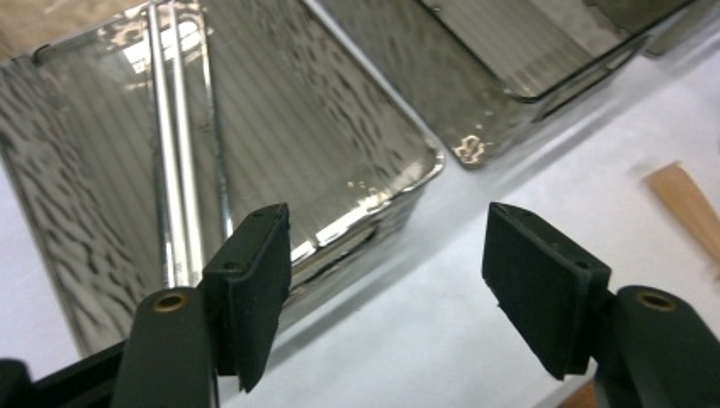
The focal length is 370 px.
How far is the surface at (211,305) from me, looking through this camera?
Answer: About 69mm
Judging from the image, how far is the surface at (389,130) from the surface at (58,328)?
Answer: About 206mm
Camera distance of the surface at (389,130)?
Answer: About 185mm
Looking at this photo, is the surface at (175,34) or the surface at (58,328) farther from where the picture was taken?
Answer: The surface at (175,34)
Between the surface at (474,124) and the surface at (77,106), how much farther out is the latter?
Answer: About 38mm
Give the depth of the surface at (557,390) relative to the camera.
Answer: About 197mm
